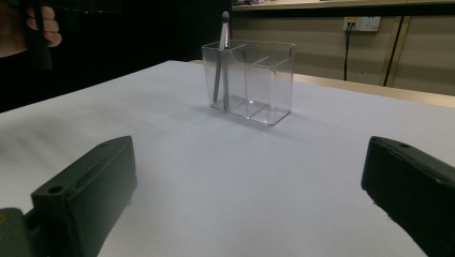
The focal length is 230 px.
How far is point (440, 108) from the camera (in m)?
0.321
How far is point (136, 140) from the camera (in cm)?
32.6
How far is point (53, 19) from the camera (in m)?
0.316
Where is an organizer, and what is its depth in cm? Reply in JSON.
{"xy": [249, 80], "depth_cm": 31.3}
